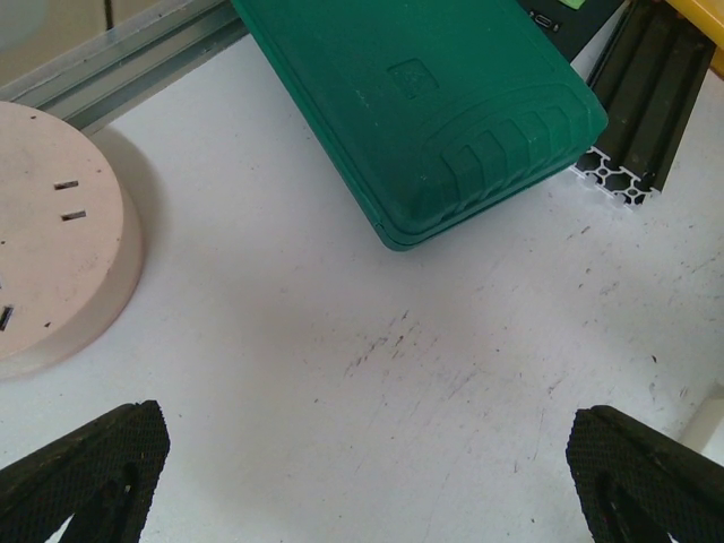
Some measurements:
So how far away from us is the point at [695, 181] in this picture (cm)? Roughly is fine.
Close to 27 cm.

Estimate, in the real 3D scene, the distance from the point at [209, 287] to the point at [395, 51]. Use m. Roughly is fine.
They're about 0.13 m apart.

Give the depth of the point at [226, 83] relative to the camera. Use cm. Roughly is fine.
That's 22 cm.

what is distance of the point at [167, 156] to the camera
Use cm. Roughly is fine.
Somewhere near 20 cm.

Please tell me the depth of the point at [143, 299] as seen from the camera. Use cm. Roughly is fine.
Roughly 18 cm.

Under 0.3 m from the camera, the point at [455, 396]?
Yes.

